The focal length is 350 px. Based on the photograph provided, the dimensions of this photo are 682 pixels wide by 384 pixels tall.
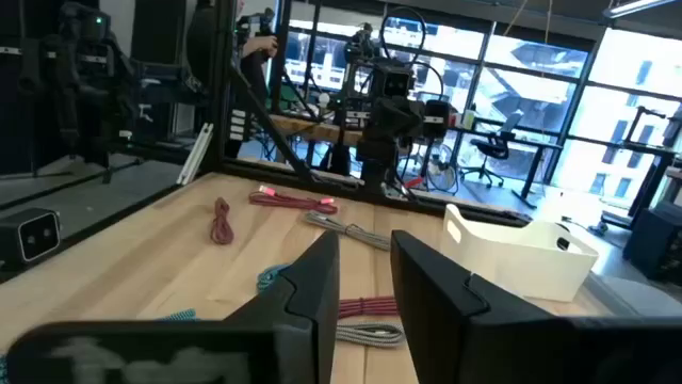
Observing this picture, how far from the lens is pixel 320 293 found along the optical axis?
0.07 meters

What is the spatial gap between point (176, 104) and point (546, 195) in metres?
4.54

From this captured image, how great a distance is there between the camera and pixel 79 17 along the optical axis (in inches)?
25.57

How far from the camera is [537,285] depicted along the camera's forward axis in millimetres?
485

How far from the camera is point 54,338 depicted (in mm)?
33

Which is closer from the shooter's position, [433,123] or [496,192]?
[433,123]

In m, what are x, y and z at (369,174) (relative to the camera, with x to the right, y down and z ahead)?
(0.065, -0.035, 0.765)

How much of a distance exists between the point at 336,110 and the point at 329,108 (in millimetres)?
47

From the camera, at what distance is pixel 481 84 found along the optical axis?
4.31m

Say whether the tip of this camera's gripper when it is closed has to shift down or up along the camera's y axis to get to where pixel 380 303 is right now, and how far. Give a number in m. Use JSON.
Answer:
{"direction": "down", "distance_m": 0.111}

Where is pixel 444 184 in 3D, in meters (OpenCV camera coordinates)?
(1.194, -0.072, 3.931)

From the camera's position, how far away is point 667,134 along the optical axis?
11.720ft

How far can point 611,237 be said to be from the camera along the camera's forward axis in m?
3.55

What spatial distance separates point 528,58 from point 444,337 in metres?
4.93

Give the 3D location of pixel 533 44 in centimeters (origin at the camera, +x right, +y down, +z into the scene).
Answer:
(231.2, -173.9, 409.8)

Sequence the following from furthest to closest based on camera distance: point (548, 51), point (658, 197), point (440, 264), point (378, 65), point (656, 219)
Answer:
point (548, 51) > point (658, 197) > point (656, 219) > point (378, 65) > point (440, 264)

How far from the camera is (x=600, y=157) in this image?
4.21 metres

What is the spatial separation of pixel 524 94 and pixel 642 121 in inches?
47.54

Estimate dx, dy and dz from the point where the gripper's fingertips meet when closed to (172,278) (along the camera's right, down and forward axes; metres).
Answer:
(-0.198, 0.081, 0.277)

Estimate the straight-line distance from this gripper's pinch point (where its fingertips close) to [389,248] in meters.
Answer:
0.46

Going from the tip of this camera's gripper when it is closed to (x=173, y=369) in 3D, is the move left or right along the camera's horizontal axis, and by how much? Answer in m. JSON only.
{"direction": "left", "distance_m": 0.027}

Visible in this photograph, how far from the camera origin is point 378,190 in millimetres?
766

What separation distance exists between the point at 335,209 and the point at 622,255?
361.4cm

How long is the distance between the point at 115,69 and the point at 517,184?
465.5cm

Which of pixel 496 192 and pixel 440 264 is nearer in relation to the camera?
pixel 440 264

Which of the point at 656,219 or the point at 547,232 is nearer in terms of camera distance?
the point at 547,232

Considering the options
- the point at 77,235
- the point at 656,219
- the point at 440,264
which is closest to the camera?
the point at 440,264
